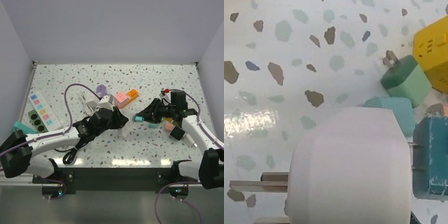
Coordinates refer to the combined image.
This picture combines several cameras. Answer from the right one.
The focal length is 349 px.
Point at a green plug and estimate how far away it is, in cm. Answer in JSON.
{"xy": [405, 80], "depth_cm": 36.0}
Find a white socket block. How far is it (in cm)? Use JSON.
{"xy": [349, 196], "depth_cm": 8.5}
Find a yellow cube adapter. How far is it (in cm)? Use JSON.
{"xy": [447, 52], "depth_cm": 36.6}
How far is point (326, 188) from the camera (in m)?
0.09
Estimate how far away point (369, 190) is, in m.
0.09
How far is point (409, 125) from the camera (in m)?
0.35
